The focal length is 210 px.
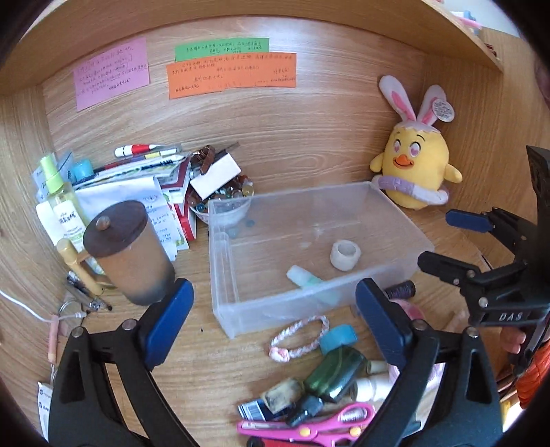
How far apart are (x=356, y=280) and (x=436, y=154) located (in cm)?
30.2

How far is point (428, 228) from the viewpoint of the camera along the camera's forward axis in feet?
1.116

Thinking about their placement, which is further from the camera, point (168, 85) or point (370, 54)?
point (370, 54)

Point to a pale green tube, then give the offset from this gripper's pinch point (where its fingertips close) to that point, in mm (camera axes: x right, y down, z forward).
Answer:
[302, 276], offset (35, 32, 123)

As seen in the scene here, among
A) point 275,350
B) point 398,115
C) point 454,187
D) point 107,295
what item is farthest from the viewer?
point 398,115

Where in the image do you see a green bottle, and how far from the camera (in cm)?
(335, 373), 14.4 cm

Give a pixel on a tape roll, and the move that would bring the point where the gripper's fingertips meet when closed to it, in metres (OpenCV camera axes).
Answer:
(345, 255), offset (0.099, 0.011, 0.152)

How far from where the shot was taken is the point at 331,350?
16.9 centimetres

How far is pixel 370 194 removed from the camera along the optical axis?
322 mm

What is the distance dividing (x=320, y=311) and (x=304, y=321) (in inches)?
0.88

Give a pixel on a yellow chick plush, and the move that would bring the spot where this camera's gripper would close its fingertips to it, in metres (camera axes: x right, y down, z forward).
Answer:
[414,163], offset (0.256, -0.143, 0.185)

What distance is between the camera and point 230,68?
0.855ft

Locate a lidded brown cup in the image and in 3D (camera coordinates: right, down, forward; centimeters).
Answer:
[127, 247], at (-14.7, 2.5, 17.3)

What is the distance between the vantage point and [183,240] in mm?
303

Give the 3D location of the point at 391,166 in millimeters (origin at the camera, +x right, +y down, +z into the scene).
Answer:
(232, -111, 366)

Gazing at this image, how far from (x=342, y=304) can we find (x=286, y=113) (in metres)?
0.311

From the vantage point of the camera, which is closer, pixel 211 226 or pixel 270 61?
pixel 211 226

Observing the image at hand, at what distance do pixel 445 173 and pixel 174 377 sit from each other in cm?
51.7

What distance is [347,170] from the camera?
44.4 centimetres

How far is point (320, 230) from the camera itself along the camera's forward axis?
34.1cm

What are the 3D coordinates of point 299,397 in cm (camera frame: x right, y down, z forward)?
(2.3, 16.0, 14.3)

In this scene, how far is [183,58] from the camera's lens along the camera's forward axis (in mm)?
226

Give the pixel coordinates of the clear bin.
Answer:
(395, 223)
